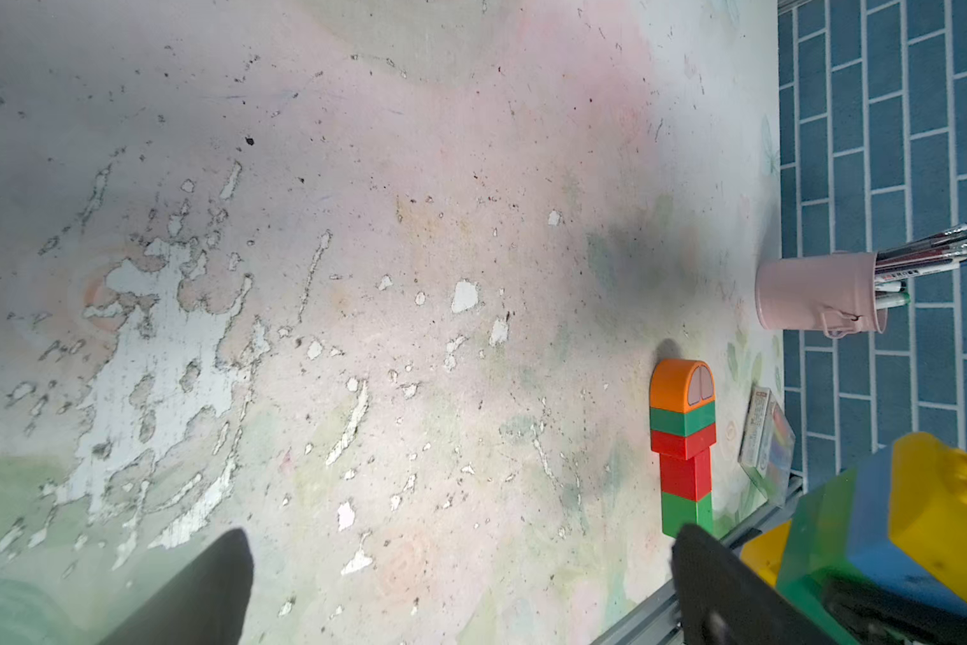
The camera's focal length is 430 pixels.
The remaining forward travel before the fingers are even with the studded yellow brick seen at [955, 529] is 4 cm.
Taken left-right from the claw, the studded yellow brick seen at [955, 529] is located 18 cm right.
